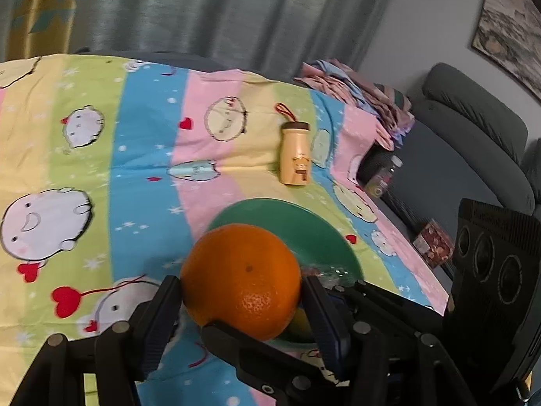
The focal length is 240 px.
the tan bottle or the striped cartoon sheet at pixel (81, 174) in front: striped cartoon sheet
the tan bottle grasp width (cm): 6.5
